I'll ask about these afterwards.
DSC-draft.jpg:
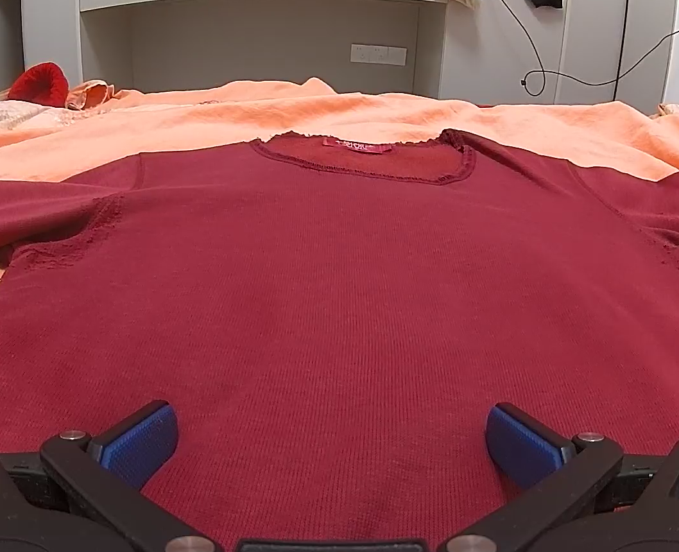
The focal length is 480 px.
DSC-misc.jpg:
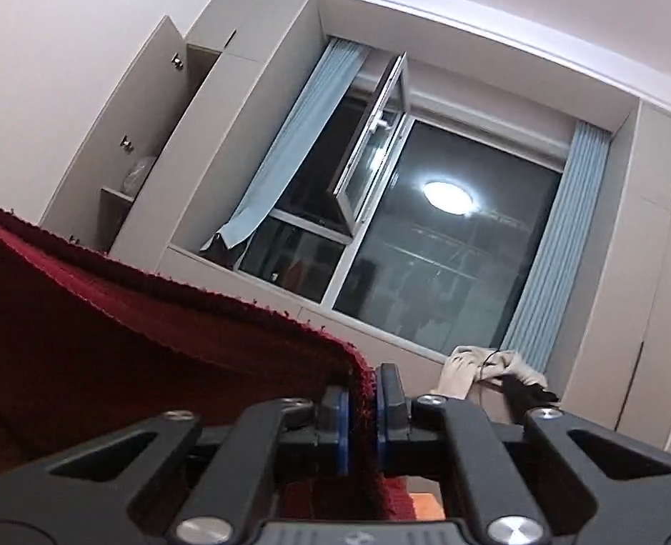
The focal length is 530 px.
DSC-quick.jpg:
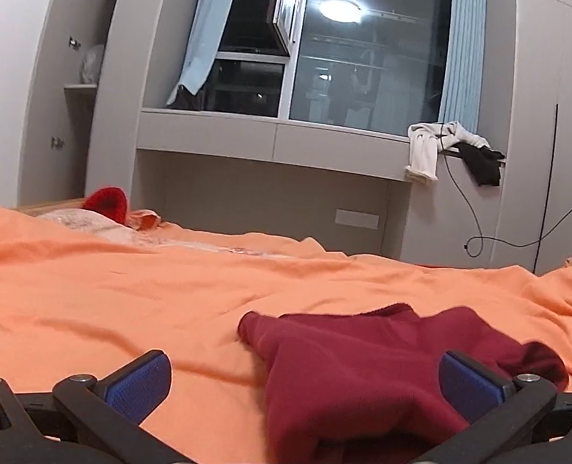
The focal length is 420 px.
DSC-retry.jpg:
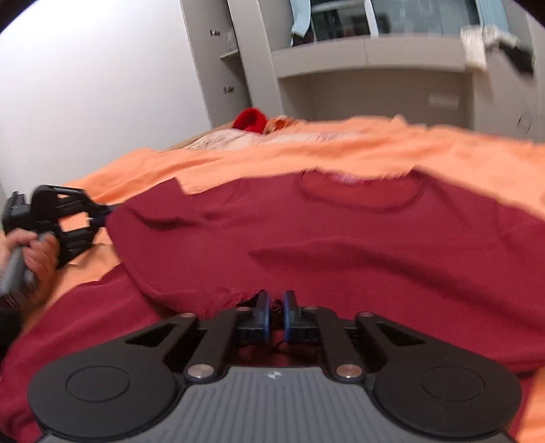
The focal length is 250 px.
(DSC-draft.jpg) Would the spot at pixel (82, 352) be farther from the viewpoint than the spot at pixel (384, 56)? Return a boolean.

False

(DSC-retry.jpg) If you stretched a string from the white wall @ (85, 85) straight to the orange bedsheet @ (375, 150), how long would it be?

172 centimetres.

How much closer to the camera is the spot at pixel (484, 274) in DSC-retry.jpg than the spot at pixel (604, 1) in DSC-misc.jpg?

201 centimetres.

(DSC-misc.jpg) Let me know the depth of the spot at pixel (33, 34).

176 centimetres.

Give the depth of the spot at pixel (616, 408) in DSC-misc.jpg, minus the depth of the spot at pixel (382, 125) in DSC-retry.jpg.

110 centimetres.

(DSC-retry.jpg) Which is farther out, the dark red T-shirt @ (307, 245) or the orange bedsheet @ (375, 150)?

The orange bedsheet.

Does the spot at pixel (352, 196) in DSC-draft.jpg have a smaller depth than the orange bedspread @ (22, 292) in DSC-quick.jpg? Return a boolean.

True

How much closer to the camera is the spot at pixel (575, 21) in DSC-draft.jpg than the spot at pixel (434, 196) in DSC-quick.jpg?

41 centimetres.

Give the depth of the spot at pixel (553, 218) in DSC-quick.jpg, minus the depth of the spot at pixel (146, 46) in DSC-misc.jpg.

-54 centimetres.

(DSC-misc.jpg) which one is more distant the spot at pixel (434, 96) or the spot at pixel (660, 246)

The spot at pixel (434, 96).

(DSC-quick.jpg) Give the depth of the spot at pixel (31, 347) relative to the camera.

28 centimetres.

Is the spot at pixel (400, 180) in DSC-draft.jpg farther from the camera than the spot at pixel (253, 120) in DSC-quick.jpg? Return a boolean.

False

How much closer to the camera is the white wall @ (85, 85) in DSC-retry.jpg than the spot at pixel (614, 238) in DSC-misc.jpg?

116 centimetres.

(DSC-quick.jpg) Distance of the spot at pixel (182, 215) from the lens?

256 centimetres.

